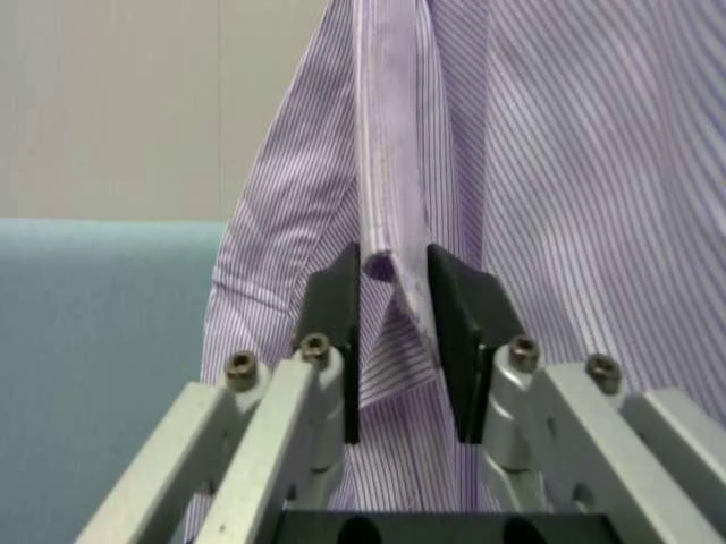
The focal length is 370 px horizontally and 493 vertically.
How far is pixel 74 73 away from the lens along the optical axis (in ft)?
1.701

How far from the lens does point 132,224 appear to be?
20.05 inches

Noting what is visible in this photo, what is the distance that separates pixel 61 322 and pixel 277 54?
437mm

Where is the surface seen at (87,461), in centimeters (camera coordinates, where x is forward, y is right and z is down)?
(48.2, -36.1, 18.7)

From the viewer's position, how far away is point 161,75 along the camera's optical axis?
561mm

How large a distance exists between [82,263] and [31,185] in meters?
0.136

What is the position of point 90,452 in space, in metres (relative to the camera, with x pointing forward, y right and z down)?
(0.483, -0.358, 0.178)

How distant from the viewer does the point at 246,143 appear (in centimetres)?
61.6

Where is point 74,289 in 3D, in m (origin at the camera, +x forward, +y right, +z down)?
(0.464, -0.364, 0.015)

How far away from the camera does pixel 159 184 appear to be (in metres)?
0.569

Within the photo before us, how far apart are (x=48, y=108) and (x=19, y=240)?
0.158 m

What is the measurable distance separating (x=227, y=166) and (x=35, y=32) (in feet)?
0.895

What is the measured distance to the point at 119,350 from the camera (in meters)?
0.487

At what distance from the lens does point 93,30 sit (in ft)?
1.716

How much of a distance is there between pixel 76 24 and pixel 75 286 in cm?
28.3

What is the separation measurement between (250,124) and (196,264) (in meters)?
0.210

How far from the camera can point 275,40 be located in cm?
62.5

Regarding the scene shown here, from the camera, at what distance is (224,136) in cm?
60.2
